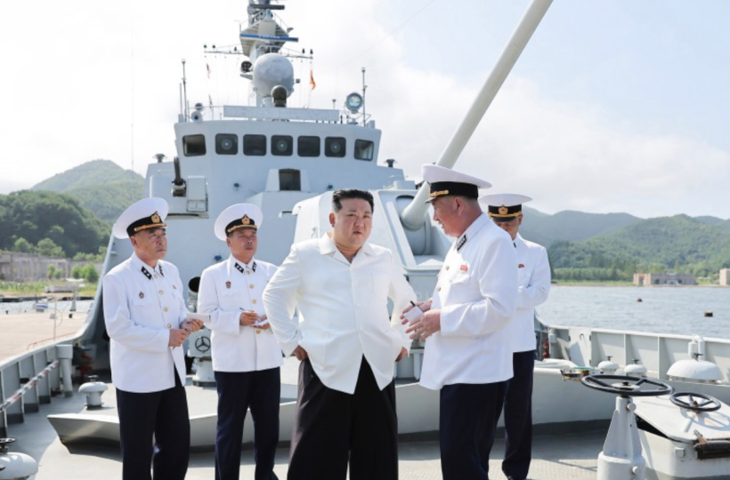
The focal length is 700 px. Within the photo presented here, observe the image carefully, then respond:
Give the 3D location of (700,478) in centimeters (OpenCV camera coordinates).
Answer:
(172, 123, 356)

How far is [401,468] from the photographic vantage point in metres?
4.20

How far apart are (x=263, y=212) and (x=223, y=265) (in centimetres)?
547

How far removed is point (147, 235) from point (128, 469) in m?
1.03

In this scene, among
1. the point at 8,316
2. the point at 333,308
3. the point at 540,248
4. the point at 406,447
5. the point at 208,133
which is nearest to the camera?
the point at 333,308

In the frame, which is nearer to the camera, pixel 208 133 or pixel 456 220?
pixel 456 220

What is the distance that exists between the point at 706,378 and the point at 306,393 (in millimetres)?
4011

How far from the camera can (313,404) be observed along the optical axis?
2.68m

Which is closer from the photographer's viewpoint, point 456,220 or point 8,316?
point 456,220

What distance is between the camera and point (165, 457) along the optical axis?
3.19 meters

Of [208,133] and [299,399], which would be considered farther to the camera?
[208,133]

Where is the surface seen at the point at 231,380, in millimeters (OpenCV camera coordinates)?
(-703, 742, 3724)

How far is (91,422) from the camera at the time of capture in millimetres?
4542

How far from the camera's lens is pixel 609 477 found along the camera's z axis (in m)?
2.88

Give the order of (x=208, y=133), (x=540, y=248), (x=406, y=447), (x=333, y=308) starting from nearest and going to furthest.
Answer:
(x=333, y=308), (x=540, y=248), (x=406, y=447), (x=208, y=133)

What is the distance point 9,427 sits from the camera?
17.9ft

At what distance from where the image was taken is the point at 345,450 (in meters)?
2.71

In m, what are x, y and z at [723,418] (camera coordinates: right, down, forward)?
(1.93, 0.96, 3.73)

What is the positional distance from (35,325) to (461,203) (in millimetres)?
25861

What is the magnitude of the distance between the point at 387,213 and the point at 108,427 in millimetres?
2595

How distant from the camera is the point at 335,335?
2.66m

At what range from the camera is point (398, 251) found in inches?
218

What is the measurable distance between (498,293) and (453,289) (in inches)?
8.6
